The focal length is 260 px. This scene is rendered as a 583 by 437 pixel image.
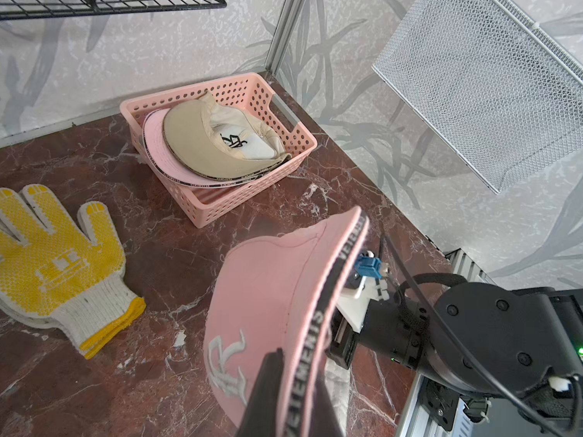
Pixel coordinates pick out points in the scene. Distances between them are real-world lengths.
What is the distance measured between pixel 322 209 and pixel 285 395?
523 millimetres

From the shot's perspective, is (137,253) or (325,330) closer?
(325,330)

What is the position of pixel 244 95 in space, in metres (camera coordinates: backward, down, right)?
(-0.579, -0.256, -0.104)

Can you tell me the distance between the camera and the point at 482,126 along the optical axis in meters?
0.547

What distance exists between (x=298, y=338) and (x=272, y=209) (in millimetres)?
452

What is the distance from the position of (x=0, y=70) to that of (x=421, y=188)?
2.736ft

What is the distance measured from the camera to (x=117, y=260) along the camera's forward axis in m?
0.356

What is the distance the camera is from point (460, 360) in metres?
0.157

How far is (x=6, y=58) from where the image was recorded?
0.342 m

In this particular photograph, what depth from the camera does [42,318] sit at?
0.300 metres

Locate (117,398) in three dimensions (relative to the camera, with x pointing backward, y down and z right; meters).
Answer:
(-0.305, 0.198, -0.205)

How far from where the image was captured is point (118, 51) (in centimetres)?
44.3

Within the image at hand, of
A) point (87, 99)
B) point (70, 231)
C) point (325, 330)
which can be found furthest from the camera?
point (87, 99)

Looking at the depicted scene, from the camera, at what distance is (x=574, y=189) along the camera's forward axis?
1.719 feet

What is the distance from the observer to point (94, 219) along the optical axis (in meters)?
0.370

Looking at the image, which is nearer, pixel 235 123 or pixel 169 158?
pixel 169 158

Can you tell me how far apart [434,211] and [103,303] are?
0.748 m

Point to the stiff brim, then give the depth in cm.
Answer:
[325, 308], 8.0 cm
